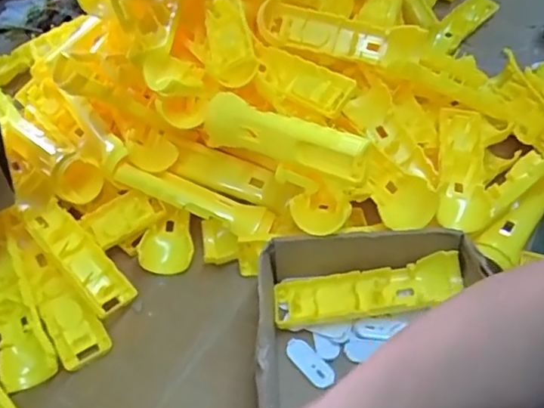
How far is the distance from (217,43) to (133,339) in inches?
11.26

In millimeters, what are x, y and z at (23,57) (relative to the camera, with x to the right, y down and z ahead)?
(-343, -202, 749)

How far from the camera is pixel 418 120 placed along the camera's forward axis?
0.574m

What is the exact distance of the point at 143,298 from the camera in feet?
1.714

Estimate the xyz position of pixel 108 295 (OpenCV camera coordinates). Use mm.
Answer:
(-148, 83, 492)

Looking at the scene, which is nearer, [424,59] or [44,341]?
[44,341]

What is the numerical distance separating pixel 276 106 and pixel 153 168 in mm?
138

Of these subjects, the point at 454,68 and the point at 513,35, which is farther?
the point at 513,35

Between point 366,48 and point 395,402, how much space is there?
15.55 inches

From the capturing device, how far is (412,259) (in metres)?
0.479

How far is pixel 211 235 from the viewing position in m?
0.549

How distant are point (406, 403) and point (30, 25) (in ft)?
2.566

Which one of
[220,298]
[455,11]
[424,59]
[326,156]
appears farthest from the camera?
[455,11]

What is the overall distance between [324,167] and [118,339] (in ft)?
0.783

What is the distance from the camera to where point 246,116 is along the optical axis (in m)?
0.487

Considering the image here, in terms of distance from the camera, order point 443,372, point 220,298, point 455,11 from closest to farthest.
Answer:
point 443,372
point 220,298
point 455,11

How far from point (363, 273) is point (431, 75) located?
24.2 centimetres

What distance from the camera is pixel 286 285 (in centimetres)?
49.1

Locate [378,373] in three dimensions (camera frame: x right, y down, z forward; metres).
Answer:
(0.058, 0.093, 0.300)

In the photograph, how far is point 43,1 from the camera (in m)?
0.851

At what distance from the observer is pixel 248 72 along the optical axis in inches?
20.54

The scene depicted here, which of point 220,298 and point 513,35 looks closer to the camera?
point 220,298

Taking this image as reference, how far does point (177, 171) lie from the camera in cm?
56.1
